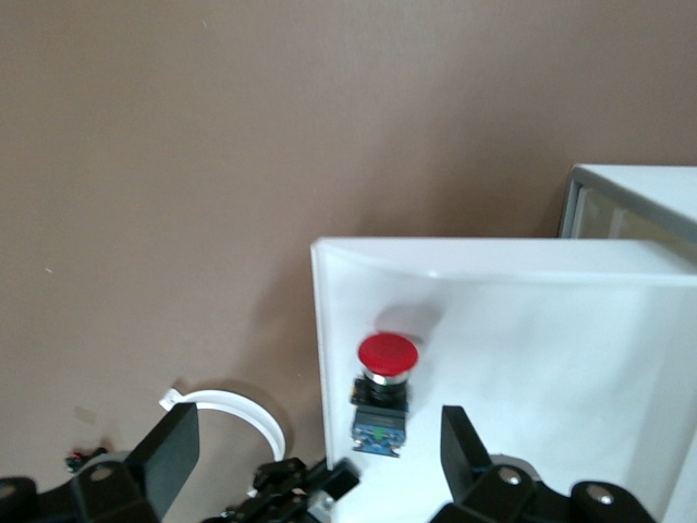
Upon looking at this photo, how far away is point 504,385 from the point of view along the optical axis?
0.876 feet

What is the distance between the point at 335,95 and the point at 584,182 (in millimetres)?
218

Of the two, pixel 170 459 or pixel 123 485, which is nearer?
pixel 123 485

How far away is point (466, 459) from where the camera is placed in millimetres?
115

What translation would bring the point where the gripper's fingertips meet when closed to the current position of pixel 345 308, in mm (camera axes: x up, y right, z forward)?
(31, 7, 100)

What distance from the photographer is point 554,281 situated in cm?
21.8

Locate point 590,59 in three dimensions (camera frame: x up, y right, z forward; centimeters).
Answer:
(16.0, 18.8, 32.8)

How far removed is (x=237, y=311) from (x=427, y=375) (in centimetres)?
25.6

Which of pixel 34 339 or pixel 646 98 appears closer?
pixel 646 98

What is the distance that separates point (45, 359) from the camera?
52.7 cm

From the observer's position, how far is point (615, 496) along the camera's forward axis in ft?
0.310

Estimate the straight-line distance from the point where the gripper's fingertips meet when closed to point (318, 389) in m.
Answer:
0.340

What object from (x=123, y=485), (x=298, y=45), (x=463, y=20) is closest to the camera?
(x=123, y=485)

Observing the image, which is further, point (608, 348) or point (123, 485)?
point (608, 348)

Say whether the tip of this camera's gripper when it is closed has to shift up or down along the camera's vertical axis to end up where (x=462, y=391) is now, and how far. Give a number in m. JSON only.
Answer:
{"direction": "down", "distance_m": 0.025}

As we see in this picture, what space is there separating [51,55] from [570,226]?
1.596 ft

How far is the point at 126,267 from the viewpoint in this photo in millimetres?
458

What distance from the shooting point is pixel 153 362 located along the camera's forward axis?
19.94 inches

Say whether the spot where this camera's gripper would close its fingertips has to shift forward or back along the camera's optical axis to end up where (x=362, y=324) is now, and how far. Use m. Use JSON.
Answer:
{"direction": "forward", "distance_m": 0.103}

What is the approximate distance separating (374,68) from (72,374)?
51.5 centimetres

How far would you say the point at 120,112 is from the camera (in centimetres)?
39.0

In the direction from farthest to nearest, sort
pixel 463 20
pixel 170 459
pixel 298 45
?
1. pixel 298 45
2. pixel 463 20
3. pixel 170 459

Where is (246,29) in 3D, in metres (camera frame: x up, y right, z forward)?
(0.195, -0.087, 0.349)

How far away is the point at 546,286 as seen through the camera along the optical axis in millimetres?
229

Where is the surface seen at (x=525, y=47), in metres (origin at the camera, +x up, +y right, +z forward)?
(0.170, 0.138, 0.330)

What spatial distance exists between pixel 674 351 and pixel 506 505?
7.94 inches

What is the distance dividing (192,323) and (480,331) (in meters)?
0.343
